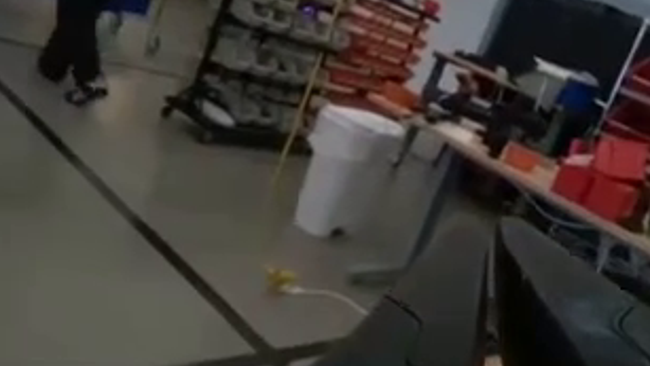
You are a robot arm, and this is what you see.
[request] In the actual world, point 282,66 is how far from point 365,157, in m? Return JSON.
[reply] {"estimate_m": 1.28}
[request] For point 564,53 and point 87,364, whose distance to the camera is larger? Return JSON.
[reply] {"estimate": "point 564,53"}
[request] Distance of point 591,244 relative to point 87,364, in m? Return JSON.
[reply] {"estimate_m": 2.72}
